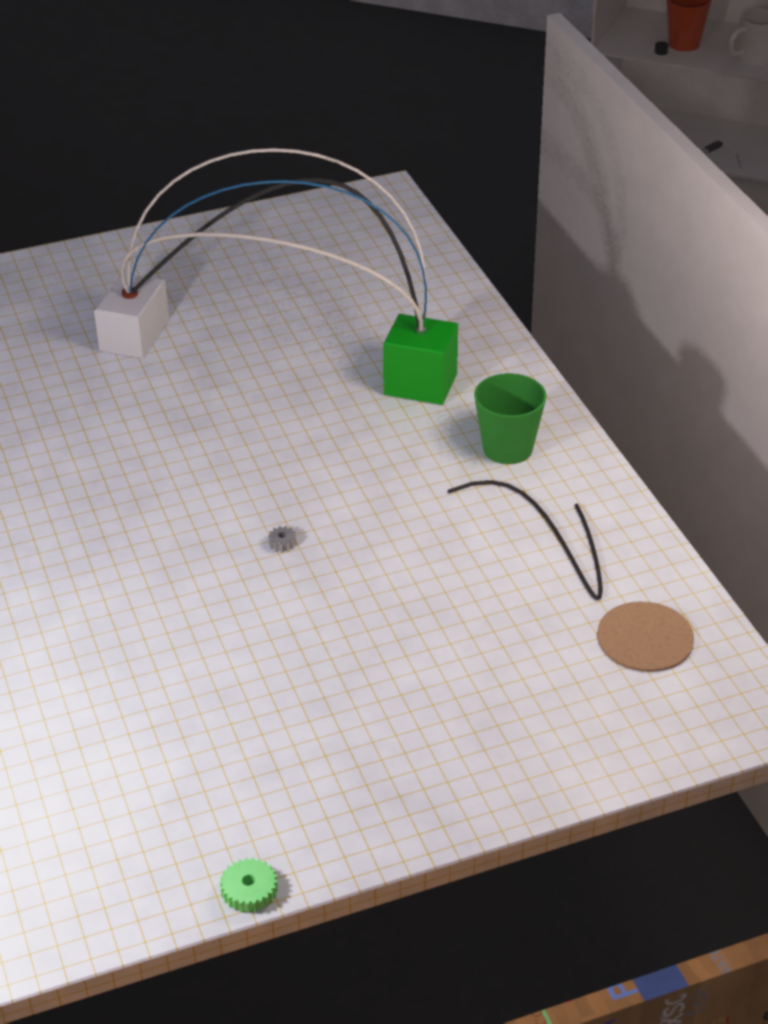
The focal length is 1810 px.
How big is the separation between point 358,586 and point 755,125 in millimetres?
2056

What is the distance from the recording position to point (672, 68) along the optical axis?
12.093ft

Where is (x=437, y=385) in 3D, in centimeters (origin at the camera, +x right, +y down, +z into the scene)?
(6.6, -15.5, 222.6)

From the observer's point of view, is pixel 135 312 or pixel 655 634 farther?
pixel 135 312

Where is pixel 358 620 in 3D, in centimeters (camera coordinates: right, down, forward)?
(-2.8, 11.7, 196.1)

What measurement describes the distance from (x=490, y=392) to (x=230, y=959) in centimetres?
86.0

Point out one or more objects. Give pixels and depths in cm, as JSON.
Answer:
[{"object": "cup", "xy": [509, 416], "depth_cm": 209.6}]

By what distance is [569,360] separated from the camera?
2.852 m

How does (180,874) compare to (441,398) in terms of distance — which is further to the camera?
(441,398)

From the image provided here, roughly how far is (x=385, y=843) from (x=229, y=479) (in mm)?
575

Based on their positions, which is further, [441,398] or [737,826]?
[737,826]

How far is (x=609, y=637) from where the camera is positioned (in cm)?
193.1

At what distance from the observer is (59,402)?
226.0 centimetres

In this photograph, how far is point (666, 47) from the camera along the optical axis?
11.378 ft

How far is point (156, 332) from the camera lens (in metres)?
2.355

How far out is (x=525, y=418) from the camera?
2101mm

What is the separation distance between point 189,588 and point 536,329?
1.125m

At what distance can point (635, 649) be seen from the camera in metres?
1.917
